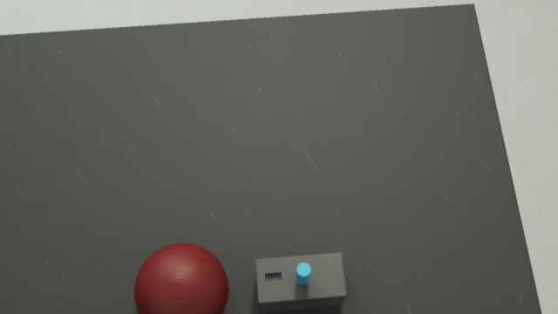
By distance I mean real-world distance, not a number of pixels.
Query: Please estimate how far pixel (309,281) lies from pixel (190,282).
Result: 8.3 cm
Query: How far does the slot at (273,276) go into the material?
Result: 0.4 cm
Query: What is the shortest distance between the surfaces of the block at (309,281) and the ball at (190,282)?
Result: 2.1 cm
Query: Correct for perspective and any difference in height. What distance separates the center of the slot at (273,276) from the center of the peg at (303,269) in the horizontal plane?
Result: 2.1 cm
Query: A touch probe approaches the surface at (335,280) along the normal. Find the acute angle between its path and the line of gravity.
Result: 0°
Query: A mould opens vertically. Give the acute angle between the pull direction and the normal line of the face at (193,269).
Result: 26°
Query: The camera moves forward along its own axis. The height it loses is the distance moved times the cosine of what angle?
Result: 21°
